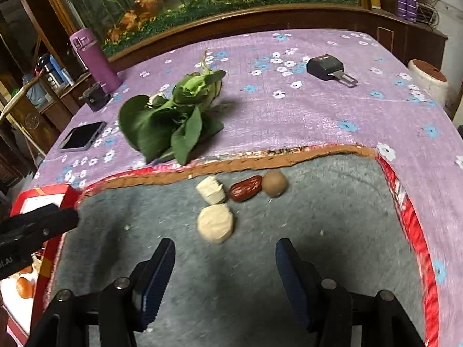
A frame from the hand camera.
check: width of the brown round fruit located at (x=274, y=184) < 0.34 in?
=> no
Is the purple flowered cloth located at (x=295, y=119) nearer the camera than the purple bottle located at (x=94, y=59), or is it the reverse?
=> purple flowered cloth
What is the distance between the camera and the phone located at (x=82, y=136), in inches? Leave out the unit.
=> 14.7
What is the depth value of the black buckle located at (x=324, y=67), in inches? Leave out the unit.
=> 9.8
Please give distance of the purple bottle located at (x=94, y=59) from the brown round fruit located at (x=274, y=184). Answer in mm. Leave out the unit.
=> 576
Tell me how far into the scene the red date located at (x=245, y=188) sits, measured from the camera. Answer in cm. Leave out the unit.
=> 17.8
